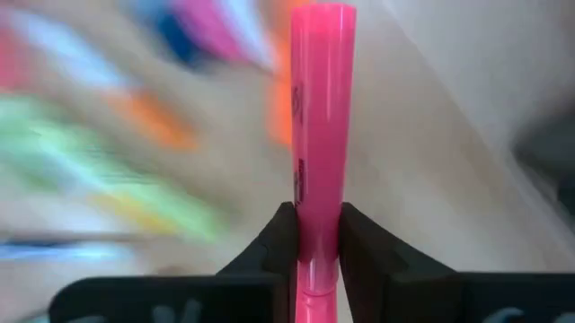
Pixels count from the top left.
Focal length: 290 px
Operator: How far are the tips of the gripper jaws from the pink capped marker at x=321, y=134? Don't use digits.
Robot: Four centimetres.
